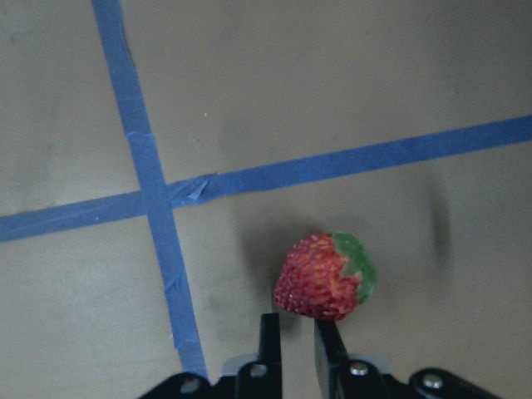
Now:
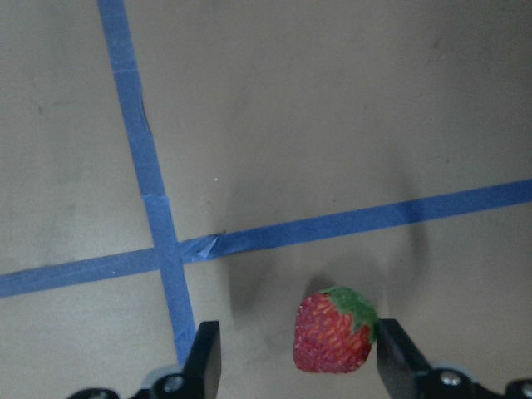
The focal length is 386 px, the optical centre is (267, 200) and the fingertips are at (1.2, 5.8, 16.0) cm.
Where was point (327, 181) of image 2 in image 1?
[326, 116]
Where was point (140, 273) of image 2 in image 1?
[125, 218]
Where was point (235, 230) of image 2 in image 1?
[228, 171]
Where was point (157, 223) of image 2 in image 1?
[143, 163]
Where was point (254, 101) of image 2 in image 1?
[246, 28]
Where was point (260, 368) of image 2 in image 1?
[257, 321]
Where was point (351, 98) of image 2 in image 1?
[350, 23]
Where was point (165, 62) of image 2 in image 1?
out of view
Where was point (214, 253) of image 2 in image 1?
[205, 195]
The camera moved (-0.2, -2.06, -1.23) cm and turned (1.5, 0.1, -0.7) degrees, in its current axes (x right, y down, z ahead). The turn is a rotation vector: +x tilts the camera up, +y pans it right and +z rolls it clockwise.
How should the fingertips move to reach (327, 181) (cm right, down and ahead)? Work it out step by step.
In image 1: (326, 116)
Lens distortion: small
Without the rotation = (326, 116) rotated by (-1.5, -0.1, 0.7) degrees = (326, 127)
Parallax in y = 127 - 181 = -54 px
Pixels from centre = 127 - 200 = -73 px
Depth = (focal length * move down - pixels from centre * move ahead) / parallax = (386 * (-2.06) - (-73) * (-1.23)) / (-54) = (-795.16 - 89.79) / (-54) = -884.95 / (-54) = 16.4 cm
Right of the camera = (x - centre x) * depth / focal length = (327 - 267) * 16.4 / 386 = 2.5 cm
Down from the camera = (y - centre y) * depth / focal length = (181 - 200) * 16.4 / 386 = -0.8 cm
From the fingertips = (right, down, depth) - fingertips = (2.5, -0.8, 16.4) - (1.2, 5.8, 16.0) = (1.3, -6.6, 0.4) cm
Would the fingertips close on that exact spot? no
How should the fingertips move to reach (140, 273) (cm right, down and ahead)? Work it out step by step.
In image 1: (125, 218)
Lens distortion: small
Without the rotation = (125, 218) rotated by (-1.5, -0.1, 0.7) degrees = (124, 226)
Parallax in y = 226 - 273 = -47 px
Pixels from centre = 226 - 200 = 26 px
Depth = (focal length * move down - pixels from centre * move ahead) / parallax = (386 * (-2.06) - 26 * (-1.23)) / (-47) = (-795.16 - (-31.98)) / (-47) = -763.18 / (-47) = 16.2 cm
Right of the camera = (x - centre x) * depth / focal length = (140 - 267) * 16.2 / 386 = -5.3 cm
Down from the camera = (y - centre y) * depth / focal length = (273 - 200) * 16.2 / 386 = 3.1 cm
From the fingertips = (right, down, depth) - fingertips = (-5.3, 3.1, 16.2) - (1.2, 5.8, 16.0) = (-6.5, -2.7, 0.2) cm
Would the fingertips close on that exact spot? no
